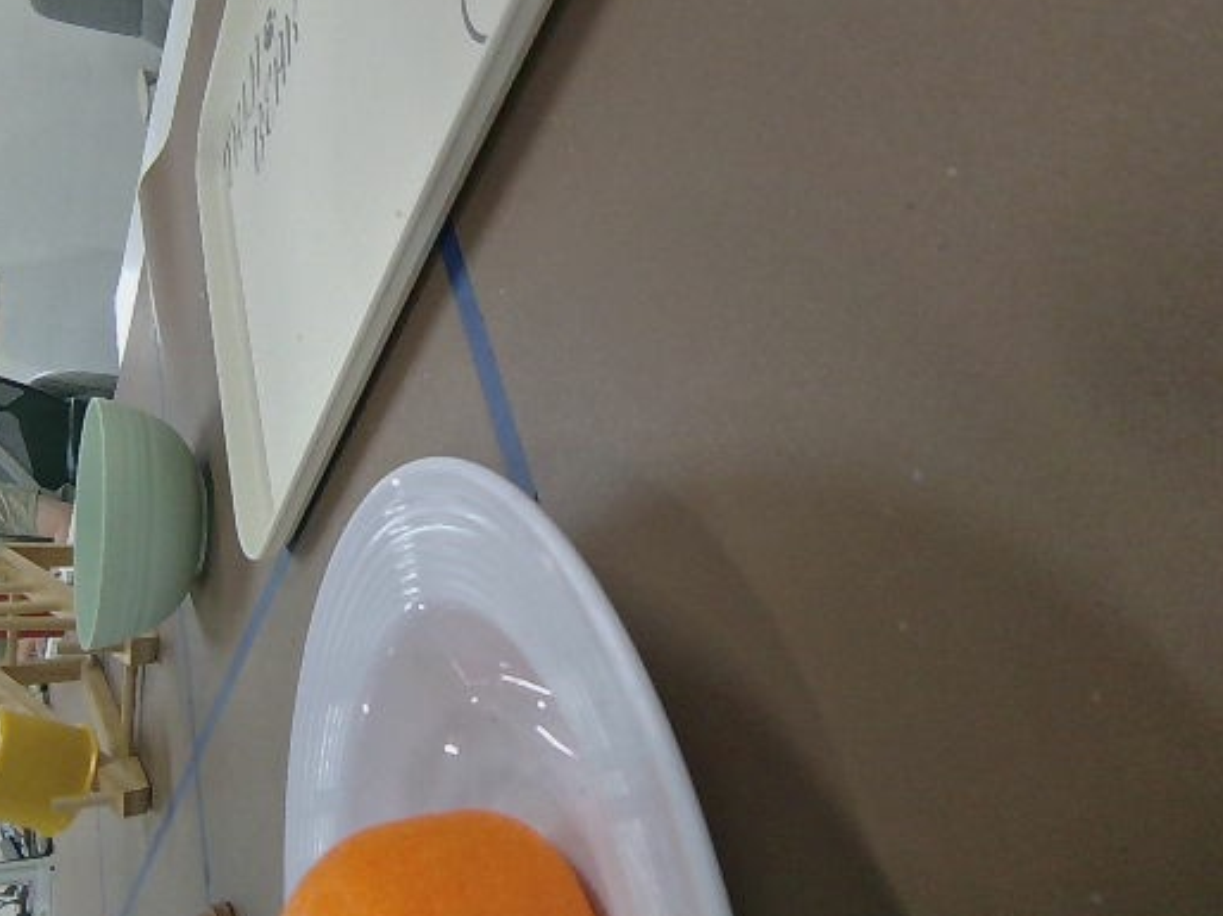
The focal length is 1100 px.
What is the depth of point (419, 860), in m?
0.19
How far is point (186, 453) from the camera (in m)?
0.59
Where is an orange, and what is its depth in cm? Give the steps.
Pixel: (419, 888)
Edges: (289, 900), (588, 900)
Apparent span = 588 − 289 = 299 px
Real span ≈ 5.2 cm
Depth = focal length × real span / apparent span = 1100 × 5.2 / 299 = 19.1 cm
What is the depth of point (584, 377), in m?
0.24
